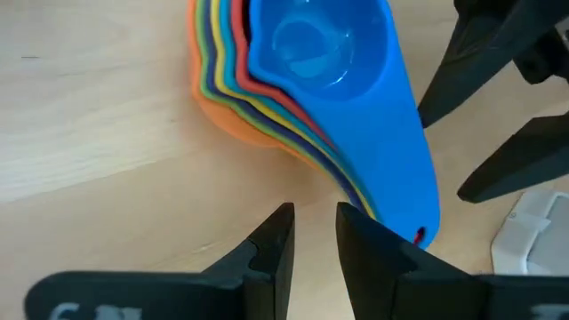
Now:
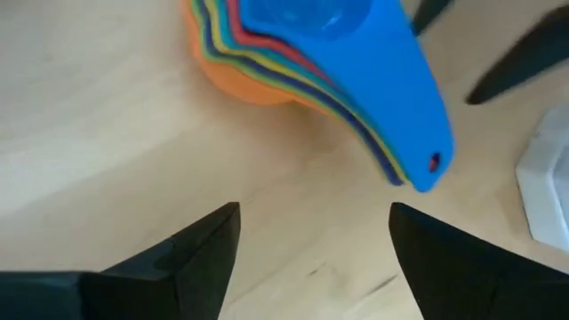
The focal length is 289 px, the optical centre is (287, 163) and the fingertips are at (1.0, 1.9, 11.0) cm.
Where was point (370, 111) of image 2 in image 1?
[361, 178]
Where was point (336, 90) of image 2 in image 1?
[332, 149]
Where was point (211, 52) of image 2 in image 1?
[209, 88]
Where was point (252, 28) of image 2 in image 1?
[258, 76]
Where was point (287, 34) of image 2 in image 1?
[294, 88]
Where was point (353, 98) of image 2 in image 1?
[348, 161]
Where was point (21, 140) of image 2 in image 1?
out of view
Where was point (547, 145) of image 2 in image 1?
[523, 229]
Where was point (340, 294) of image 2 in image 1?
out of view
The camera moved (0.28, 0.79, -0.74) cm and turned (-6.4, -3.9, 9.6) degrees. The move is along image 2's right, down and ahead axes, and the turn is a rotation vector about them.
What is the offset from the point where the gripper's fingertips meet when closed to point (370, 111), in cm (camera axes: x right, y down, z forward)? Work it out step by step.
Same point in image 1: (361, 178)
Lens distortion: small
With the camera's turn undone = (361, 178) rotated by (6.4, 3.9, -9.6) degrees = (381, 131)
Shift in y = 131 − 111 = 20 px
Pixels from centre = 131 − 163 = -32 px
Depth = (focal length × move down − pixels from centre × move ahead) / shift = (289 × 0.79 − (-32) × (-0.74)) / 20 = (228.31 − 23.68) / 20 = 204.63 / 20 = 10.2 cm
Right of the camera = (x − centre x) × depth / focal length = (370 − 287) × 10.2 / 289 = 2.9 cm
Down from the camera = (y − centre y) × depth / focal length = (111 − 163) × 10.2 / 289 = -1.8 cm
Offset = (right, down, depth) − fingertips = (2.9, -1.8, 10.2) − (1.0, 1.9, 11.0) = (1.9, -3.7, -0.8) cm
Is that point where the fingertips would close? no
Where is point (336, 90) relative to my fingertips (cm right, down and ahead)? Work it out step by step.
Same point in image 1: (332, 149)
Lens distortion: small
With the camera's turn undone = (332, 149) rotated by (6.4, 3.9, -9.6) degrees = (347, 107)
Shift in y = 107 − 90 = 17 px
Pixels from centre = 107 − 163 = -56 px
Depth = (focal length × move down − pixels from centre × move ahead) / shift = (289 × 0.79 − (-56) × (-0.74)) / 17 = (228.31 − 41.44) / 17 = 186.87 / 17 = 11.0 cm
Right of the camera = (x − centre x) × depth / focal length = (336 − 287) × 11.0 / 289 = 1.9 cm
Down from the camera = (y − centre y) × depth / focal length = (90 − 163) × 11.0 / 289 = -2.8 cm
Offset = (right, down, depth) − fingertips = (1.9, -2.8, 11.0) − (1.0, 1.9, 11.0) = (0.9, -4.7, 0.0) cm
Is that point where the fingertips would close? no
